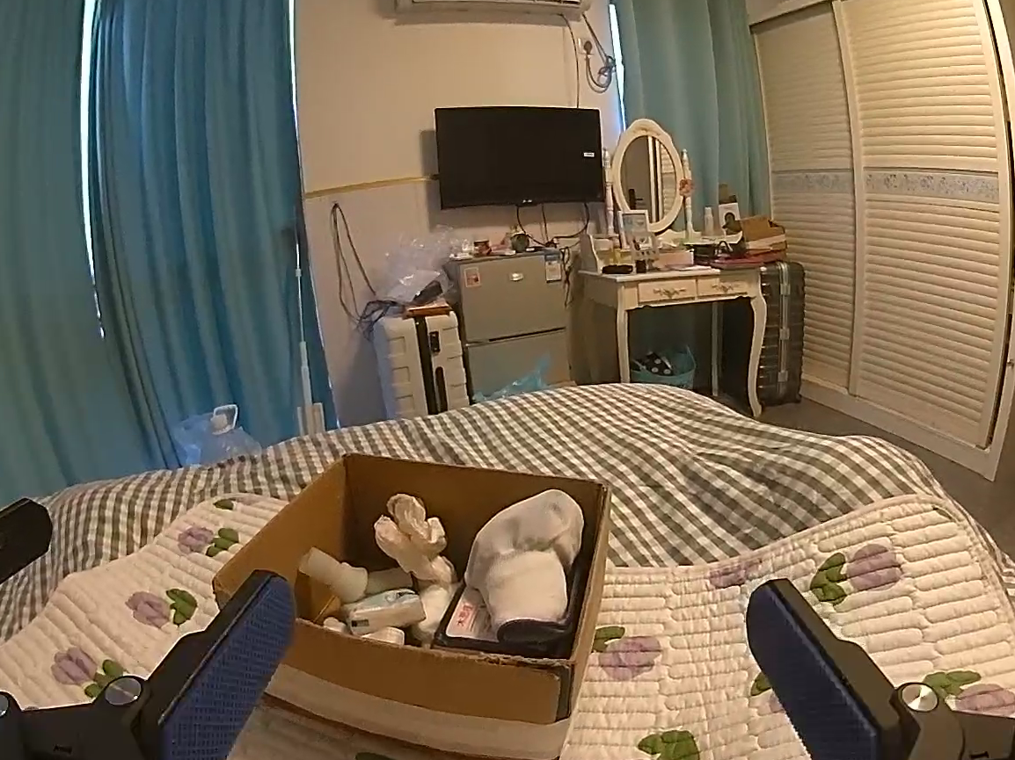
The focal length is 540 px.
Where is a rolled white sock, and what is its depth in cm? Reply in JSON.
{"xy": [524, 561], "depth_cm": 33.8}
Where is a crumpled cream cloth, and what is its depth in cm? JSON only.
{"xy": [412, 527], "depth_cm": 39.4}
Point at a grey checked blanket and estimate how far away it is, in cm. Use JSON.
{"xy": [700, 445], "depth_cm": 59.2}
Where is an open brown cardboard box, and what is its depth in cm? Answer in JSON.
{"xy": [429, 673], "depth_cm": 24.9}
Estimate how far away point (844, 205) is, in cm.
203.5
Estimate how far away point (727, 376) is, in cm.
254.8
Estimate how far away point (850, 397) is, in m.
2.222
